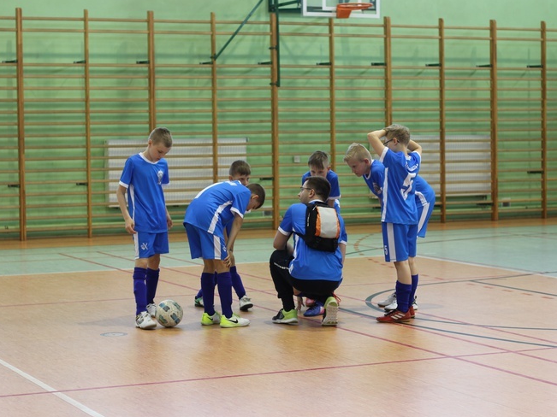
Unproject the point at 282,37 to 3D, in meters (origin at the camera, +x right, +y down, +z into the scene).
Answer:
(0.07, -2.77, 23.17)

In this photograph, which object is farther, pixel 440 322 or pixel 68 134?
pixel 68 134

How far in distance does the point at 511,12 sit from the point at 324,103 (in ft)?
14.3

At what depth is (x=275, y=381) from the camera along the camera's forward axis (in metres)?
7.22

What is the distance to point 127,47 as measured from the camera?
21790 mm

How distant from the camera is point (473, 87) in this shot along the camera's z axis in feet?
82.2

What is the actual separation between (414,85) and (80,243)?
7520 mm

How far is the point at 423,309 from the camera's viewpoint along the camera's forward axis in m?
10.7

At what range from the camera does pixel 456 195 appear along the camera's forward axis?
24924 mm

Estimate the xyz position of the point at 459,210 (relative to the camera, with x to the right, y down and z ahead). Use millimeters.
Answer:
(3147, 37, 24898)

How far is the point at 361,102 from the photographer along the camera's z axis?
24.1 meters

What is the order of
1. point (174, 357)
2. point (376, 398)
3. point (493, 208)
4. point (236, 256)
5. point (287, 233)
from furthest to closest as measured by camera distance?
point (493, 208)
point (236, 256)
point (287, 233)
point (174, 357)
point (376, 398)

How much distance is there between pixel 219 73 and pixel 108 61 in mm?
1945

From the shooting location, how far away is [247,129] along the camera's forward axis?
23.0 meters

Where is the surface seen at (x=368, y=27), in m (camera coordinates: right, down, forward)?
(1.52, -3.06, 24.28)

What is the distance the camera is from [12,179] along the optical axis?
68.4 feet

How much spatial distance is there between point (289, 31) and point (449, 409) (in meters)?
17.4

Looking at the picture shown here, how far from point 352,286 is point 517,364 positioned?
495 cm

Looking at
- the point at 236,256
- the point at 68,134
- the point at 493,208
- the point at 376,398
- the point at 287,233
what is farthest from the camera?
the point at 493,208

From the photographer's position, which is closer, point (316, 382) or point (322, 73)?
point (316, 382)

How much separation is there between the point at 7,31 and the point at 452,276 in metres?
9.40

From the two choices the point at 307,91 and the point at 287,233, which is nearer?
the point at 287,233

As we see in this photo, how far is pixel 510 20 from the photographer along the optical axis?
84.4 feet
